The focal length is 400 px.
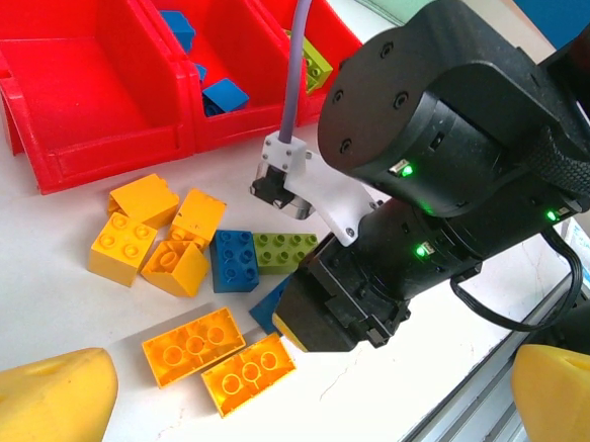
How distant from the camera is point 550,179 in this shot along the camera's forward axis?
136mm

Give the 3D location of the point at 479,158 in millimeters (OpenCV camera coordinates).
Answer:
(66, -22, 140)

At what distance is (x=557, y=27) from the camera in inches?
26.28

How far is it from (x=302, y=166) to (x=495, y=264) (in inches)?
14.82

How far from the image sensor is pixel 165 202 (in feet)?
0.984

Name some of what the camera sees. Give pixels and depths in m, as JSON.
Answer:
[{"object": "green brick", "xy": [283, 252], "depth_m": 0.338}, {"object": "blue four-stud brick", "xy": [233, 260], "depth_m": 0.316}]

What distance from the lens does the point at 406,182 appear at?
0.142 m

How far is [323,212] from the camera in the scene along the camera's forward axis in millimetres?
226

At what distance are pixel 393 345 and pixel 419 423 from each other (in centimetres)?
6.8

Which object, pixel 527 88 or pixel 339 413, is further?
pixel 339 413

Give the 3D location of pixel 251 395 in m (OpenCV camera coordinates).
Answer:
(-0.029, 0.118, 0.268)

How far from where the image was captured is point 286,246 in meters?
0.346

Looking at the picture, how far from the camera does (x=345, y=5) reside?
0.683m

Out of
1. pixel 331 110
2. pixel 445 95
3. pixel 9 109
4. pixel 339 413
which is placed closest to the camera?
pixel 445 95

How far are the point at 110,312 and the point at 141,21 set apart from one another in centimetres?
22.7

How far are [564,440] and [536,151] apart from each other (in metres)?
0.096

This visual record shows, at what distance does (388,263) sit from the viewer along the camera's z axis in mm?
215

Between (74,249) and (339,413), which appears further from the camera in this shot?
(339,413)
